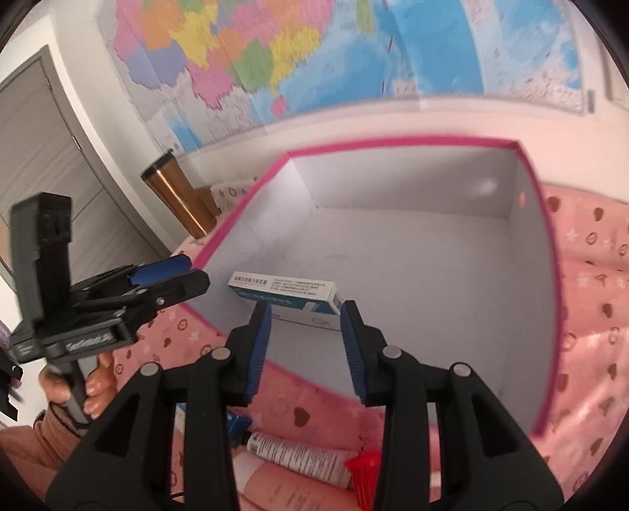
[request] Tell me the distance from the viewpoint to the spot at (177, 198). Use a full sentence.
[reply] Along the camera's viewing axis, the spot at (177, 198) is 43.4cm out.
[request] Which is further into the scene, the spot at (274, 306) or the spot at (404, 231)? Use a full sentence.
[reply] Of the spot at (274, 306) and the spot at (404, 231), the more remote from the camera is the spot at (404, 231).
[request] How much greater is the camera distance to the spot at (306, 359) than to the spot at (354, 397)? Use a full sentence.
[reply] From the viewpoint, the spot at (306, 359) is farther than the spot at (354, 397) by approximately 4.3cm.
